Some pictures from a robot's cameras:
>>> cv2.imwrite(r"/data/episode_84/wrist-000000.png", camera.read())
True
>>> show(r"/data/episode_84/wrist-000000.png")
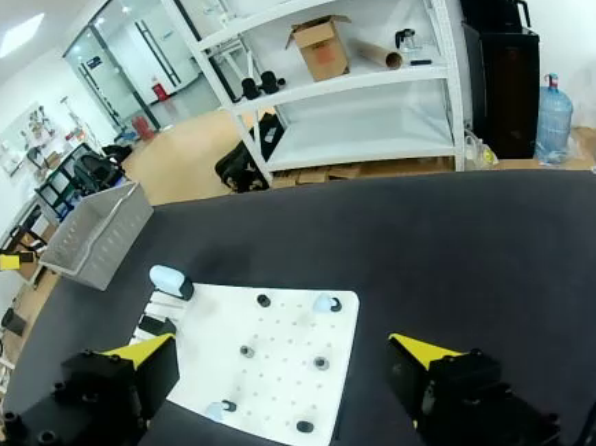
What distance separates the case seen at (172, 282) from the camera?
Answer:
33 cm
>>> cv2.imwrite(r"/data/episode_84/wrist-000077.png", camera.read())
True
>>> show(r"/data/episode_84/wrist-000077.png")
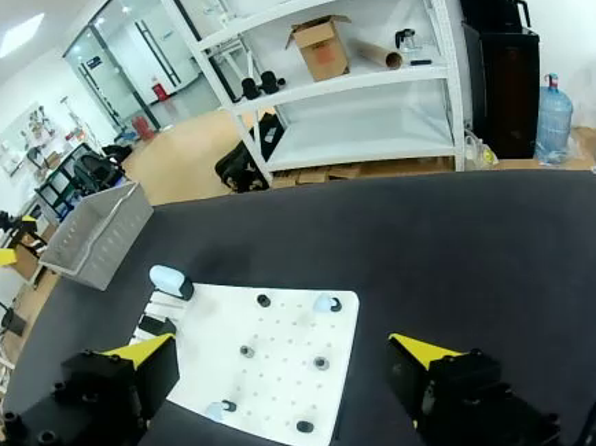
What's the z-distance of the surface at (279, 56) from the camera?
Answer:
156 cm
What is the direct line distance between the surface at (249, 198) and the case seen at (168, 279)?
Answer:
20 cm
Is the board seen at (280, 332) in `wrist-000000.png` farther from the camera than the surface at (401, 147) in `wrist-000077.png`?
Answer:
no
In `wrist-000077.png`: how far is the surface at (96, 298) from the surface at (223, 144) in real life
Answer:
231 cm
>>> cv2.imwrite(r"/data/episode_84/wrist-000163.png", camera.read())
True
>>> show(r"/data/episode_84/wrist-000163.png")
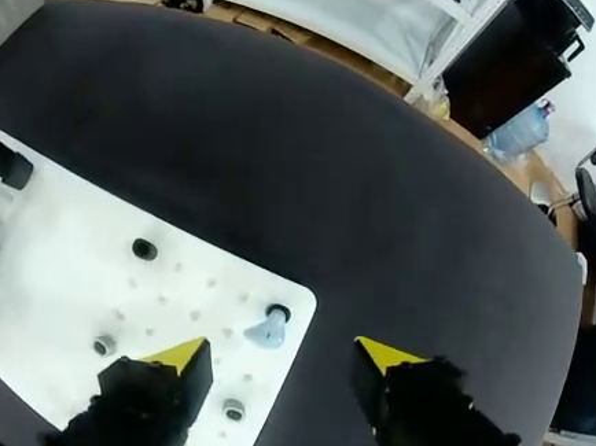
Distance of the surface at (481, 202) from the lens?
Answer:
22 cm
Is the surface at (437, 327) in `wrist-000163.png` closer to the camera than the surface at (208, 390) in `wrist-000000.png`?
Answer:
yes
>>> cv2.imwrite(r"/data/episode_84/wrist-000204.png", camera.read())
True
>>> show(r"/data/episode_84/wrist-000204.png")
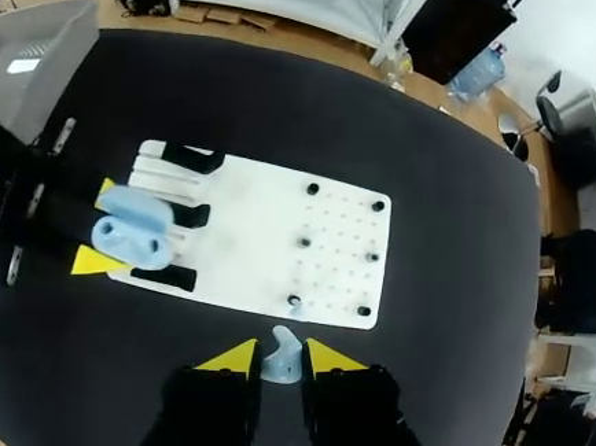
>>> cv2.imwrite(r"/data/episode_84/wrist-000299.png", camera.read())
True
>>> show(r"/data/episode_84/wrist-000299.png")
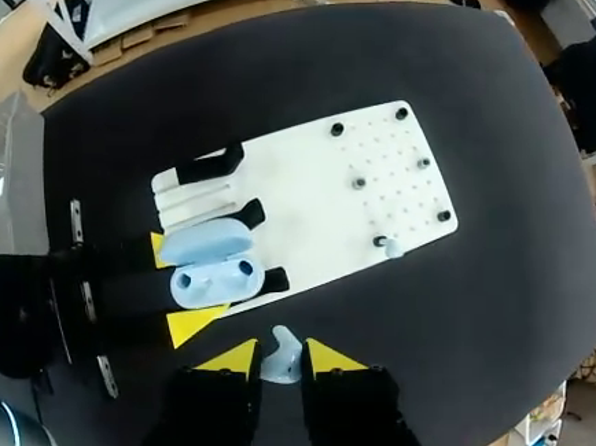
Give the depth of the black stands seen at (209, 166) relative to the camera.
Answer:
26 cm
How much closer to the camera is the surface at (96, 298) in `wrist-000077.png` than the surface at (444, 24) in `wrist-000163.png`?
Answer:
69 cm
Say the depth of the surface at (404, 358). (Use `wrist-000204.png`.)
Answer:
31 cm
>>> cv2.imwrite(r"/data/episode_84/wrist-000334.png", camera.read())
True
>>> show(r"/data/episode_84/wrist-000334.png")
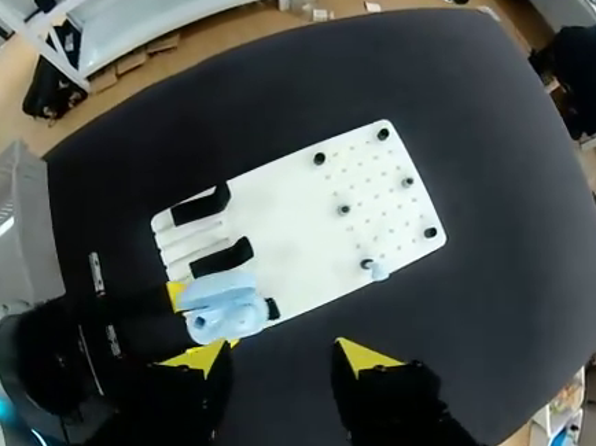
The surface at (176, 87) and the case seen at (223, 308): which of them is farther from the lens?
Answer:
the surface at (176, 87)
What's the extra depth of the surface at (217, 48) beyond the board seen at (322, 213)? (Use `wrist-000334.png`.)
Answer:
86 cm
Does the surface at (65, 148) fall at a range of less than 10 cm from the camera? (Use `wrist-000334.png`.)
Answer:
no
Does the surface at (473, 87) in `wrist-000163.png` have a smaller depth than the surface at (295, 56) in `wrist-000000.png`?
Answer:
yes
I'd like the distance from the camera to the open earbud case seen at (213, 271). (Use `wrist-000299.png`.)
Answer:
14 cm
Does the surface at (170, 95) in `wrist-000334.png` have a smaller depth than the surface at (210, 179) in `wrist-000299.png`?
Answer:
no
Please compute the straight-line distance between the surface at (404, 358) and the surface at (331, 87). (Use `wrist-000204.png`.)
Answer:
36 cm
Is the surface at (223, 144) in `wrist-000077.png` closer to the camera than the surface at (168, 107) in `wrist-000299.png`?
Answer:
no
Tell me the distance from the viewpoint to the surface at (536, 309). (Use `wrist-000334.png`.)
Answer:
29 cm
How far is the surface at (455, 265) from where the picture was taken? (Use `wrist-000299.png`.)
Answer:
29 cm
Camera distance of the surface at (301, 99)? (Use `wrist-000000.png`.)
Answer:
183 cm
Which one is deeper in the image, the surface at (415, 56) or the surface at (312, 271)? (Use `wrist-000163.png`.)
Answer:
the surface at (415, 56)
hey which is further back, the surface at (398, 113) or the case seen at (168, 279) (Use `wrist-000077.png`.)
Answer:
the surface at (398, 113)
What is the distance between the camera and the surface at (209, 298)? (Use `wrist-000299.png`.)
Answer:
14 cm
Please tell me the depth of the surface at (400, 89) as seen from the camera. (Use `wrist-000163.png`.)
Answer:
124 cm
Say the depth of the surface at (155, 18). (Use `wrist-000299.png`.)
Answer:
106 cm
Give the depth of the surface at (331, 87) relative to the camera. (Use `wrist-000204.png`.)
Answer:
36 cm
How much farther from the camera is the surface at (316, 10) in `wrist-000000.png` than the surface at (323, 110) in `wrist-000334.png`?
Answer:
96 cm
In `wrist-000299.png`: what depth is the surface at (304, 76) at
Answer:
30 cm
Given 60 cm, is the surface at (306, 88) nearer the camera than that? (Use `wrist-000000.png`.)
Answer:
no
